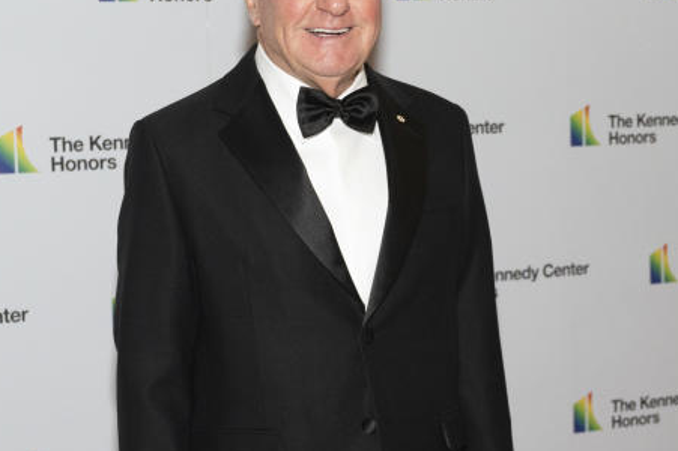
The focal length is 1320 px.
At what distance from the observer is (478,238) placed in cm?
212

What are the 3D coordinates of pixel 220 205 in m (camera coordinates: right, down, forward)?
(-0.17, -0.03, 1.90)

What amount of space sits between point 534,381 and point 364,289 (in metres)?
1.54

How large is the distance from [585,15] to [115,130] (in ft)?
4.11

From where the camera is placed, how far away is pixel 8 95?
113 inches

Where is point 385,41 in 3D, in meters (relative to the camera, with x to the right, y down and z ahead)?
(0.11, -0.44, 3.21)

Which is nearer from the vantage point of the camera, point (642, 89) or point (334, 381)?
point (334, 381)

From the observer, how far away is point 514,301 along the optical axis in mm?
3337

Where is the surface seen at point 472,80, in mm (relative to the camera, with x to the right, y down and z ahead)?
(325, -353, 3296)

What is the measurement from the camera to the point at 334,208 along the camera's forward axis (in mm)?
1958

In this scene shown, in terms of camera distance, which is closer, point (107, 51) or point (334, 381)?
point (334, 381)

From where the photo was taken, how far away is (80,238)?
293 cm

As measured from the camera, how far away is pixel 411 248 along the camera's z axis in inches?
76.8

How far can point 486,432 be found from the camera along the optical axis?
2055mm

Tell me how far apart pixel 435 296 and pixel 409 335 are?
0.29 ft

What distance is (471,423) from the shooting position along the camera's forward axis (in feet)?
6.76

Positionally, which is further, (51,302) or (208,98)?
(51,302)

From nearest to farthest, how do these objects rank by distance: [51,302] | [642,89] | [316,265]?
[316,265] → [51,302] → [642,89]

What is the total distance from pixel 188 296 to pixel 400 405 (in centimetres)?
35

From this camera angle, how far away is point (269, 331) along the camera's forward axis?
6.19 ft

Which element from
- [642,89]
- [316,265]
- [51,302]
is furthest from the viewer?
[642,89]

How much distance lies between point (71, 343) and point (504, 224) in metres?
1.12

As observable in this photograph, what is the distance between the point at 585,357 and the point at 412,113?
153 centimetres
